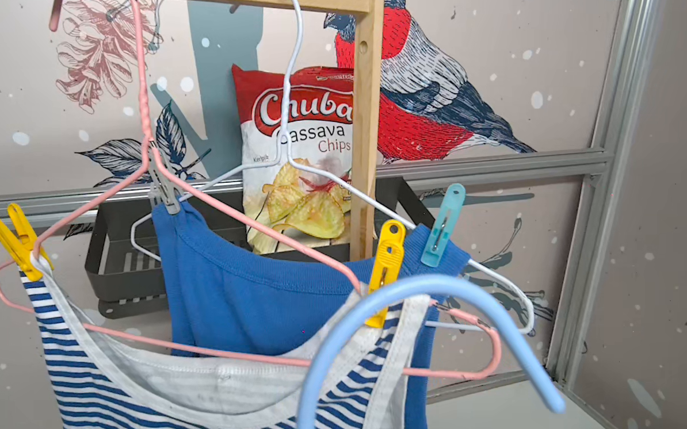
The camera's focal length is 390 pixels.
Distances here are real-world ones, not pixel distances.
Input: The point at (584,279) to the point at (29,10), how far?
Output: 94.9 cm
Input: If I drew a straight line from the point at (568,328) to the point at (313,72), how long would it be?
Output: 69.5 cm
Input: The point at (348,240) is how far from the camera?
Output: 44.5 cm
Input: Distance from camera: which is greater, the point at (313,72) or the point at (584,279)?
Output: the point at (584,279)
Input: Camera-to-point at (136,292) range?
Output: 37.2 cm
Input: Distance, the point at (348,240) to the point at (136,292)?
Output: 23.2 cm
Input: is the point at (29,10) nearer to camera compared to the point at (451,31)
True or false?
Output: true
